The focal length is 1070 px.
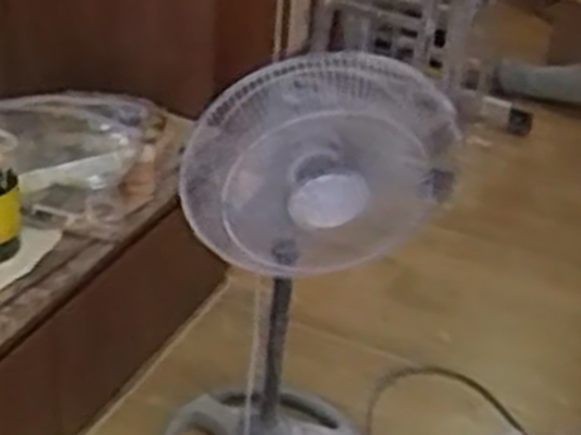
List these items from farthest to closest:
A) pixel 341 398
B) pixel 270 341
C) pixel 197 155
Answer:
1. pixel 341 398
2. pixel 270 341
3. pixel 197 155

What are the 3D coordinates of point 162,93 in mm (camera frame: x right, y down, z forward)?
(-234, -227, 1957)

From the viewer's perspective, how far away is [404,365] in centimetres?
212.6

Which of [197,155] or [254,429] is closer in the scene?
[197,155]

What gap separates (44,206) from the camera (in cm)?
182.0

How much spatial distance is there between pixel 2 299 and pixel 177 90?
1.754 ft

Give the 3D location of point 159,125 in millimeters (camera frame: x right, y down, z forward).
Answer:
(-237, -167, 1935)

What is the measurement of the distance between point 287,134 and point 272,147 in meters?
0.030

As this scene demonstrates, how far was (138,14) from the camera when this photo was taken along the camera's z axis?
1.875 metres

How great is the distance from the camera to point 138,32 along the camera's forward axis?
1.897 m

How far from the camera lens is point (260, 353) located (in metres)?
1.826

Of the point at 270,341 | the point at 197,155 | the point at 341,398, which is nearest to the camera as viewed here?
the point at 197,155

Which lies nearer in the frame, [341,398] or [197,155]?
[197,155]

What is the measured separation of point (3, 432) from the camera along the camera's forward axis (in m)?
1.759

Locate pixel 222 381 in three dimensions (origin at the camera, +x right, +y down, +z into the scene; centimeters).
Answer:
(-13.9, 33.8, 218.9)

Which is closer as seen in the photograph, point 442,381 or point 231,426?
point 231,426

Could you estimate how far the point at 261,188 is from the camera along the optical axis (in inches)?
57.97

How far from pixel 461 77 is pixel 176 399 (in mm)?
1045

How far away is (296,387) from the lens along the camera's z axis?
2.123 m

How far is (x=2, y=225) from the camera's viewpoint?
1.649 metres

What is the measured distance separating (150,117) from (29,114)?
21.6 cm

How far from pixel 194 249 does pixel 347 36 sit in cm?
66.9

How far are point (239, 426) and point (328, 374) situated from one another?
31.7 cm
